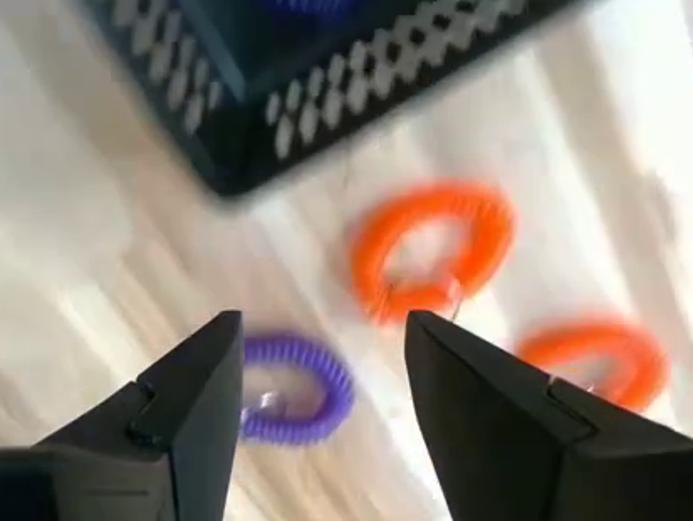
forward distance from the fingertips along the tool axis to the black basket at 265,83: 7.4 centimeters.
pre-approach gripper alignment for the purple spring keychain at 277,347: Left by 1.1 centimeters; down by 4.9 centimeters.
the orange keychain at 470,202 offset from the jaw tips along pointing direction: 7.7 centimeters.
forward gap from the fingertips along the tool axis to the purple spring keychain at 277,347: 7.5 centimeters.
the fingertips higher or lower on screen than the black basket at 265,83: Lower.
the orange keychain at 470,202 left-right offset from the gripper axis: Right by 5.2 centimeters.
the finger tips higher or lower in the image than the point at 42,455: Higher.
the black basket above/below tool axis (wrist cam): Up by 4.2 centimeters.
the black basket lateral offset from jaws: Left by 1.4 centimeters.
